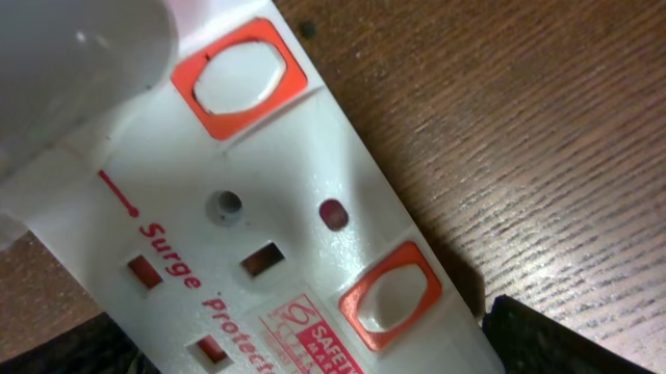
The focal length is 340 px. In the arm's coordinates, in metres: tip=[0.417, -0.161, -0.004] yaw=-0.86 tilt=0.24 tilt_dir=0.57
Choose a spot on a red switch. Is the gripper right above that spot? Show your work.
Red switch: pixel (384, 294)
Going straight down, the gripper lands at: (329, 309)
Offset right in the picture ≈ 0.012 m
Offset up in the picture ≈ 0.016 m
Picture right, in the arm's axes = (cos(yaw), sin(yaw)) = (cos(-0.86), sin(-0.86)) = (0.652, -0.758)
Picture up, in the arm's axes = (-sin(yaw), cos(yaw)) = (0.758, 0.652)
Move = offset right × picture right + offset up × picture up = 0.012 × (0.652, -0.758) + 0.016 × (0.758, 0.652) = (0.020, 0.001) m
New position = tip + move = (0.417, -0.161) + (0.020, 0.001) = (0.437, -0.160) m
Distance to move = √(0.020² + 0.001²) = 0.02002 m
Lined up (within 0.02 m)? 0.02002 ≥ 0.02, so no
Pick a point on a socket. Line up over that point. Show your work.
Socket: pixel (260, 229)
Going straight down, the gripper lands at: (329, 309)
Offset right in the picture ≈ -0.014 m
Offset up in the picture ≈ 0.032 m
Picture right, in the arm's axes = (cos(yaw), sin(yaw)) = (cos(-0.86), sin(-0.86)) = (0.652, -0.758)
Picture up, in the arm's axes = (-sin(yaw), cos(yaw)) = (0.758, 0.652)
Move = offset right × picture right + offset up × picture up = -0.014 × (0.652, -0.758) + 0.032 × (0.758, 0.652) = (0.015, 0.031) m
New position = tip + move = (0.417, -0.161) + (0.015, 0.031) = (0.432, -0.130) m
Distance to move = √(0.015² + 0.031²) = 0.034 m
Lined up already (within 0.02 m)? 0.034 ≥ 0.02, so no
